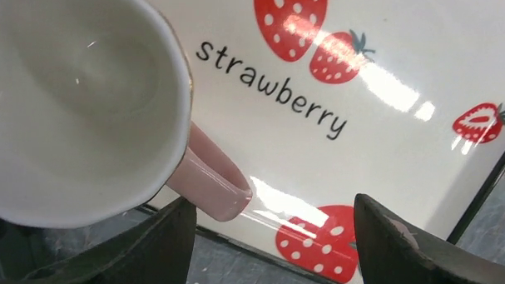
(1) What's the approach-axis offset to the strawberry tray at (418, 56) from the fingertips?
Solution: 13 cm.
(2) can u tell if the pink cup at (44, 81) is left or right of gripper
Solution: Left.
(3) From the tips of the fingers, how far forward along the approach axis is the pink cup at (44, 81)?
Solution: 4 cm.
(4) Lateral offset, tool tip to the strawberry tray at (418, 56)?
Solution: Right: 10 cm.
